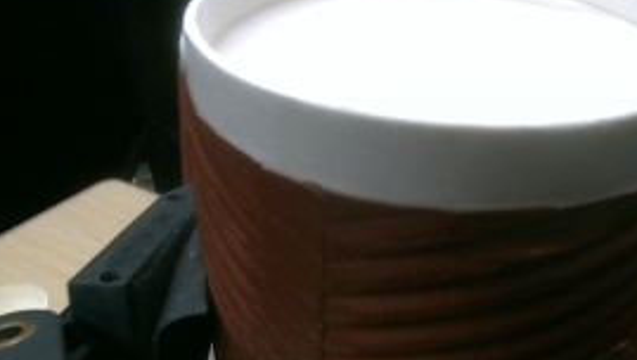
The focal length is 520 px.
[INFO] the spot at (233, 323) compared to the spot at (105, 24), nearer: The spot at (233, 323)
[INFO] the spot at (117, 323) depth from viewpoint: 68 mm
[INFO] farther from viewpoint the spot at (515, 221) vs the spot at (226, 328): The spot at (226, 328)
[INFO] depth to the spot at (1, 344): 64 mm
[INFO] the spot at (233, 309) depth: 63 mm
